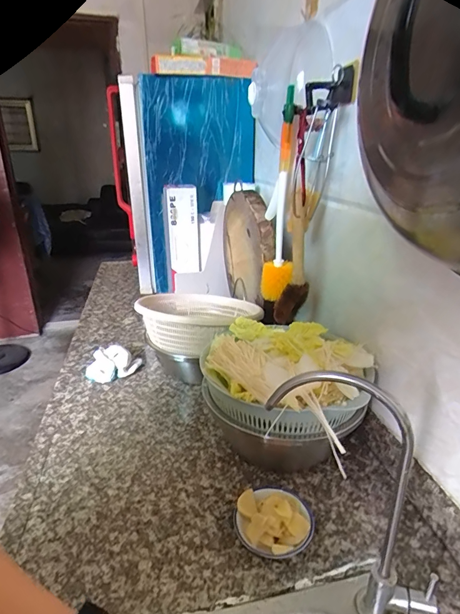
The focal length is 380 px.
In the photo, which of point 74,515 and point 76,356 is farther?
point 76,356

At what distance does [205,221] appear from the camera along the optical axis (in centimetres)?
108.9

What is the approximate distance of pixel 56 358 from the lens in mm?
2383

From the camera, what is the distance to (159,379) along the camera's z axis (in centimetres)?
79.4

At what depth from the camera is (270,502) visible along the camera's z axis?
0.466 metres

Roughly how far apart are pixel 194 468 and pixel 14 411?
5.324 ft

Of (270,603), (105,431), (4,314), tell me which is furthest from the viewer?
(4,314)

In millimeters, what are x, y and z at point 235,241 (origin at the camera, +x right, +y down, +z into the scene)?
(14, -168, 976)

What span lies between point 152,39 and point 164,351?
7.203 ft

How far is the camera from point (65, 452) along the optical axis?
59.9 cm

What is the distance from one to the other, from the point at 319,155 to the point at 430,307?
30.0cm

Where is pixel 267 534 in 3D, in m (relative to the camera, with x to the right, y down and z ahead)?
(0.043, 0.266, 0.443)

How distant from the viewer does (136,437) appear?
635 millimetres

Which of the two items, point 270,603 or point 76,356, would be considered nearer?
point 270,603

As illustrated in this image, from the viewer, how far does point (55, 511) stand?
19.78 inches

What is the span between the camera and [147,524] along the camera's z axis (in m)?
0.486

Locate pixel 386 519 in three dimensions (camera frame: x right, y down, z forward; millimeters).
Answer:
(205, 278, 497)

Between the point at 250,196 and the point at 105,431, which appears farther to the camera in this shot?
the point at 250,196

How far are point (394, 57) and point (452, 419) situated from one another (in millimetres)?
383

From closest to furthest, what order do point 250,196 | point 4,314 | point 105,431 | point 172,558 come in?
point 172,558, point 105,431, point 250,196, point 4,314

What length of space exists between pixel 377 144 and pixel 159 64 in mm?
838

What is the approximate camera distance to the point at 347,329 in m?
0.700

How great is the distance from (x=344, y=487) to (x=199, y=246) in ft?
2.426
